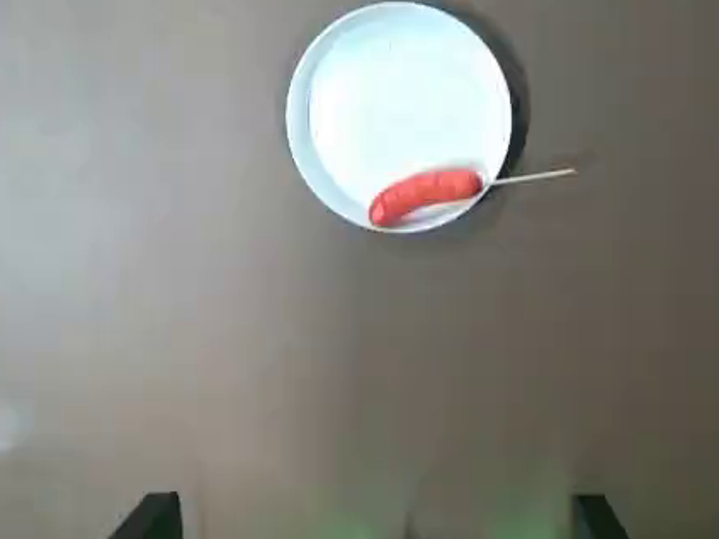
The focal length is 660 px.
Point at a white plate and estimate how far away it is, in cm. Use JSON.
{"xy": [398, 96], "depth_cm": 54.4}
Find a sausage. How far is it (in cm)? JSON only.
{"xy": [427, 189], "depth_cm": 54.1}
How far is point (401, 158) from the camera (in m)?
0.56
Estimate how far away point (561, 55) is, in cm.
53.3
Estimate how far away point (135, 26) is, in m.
0.54
